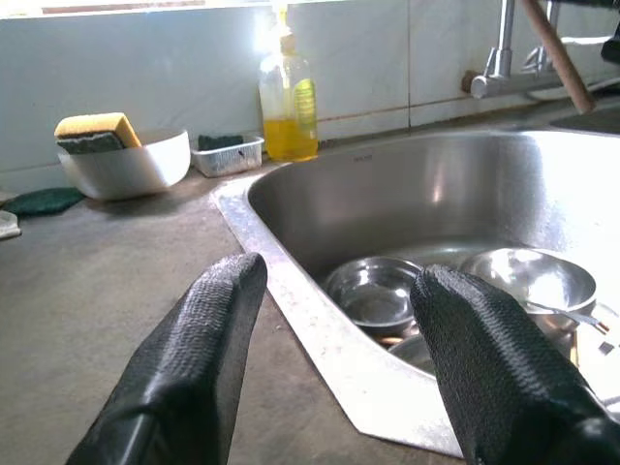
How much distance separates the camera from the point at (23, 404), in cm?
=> I'd say 16.1 centimetres.
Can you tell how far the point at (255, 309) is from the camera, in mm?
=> Roughly 99 millimetres.
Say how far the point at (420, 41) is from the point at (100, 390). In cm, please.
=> About 63.7 centimetres, straight-line.
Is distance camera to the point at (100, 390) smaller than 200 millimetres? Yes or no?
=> yes
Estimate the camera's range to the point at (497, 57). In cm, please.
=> That's 55.6 centimetres.
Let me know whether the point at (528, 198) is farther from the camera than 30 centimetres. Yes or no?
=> yes
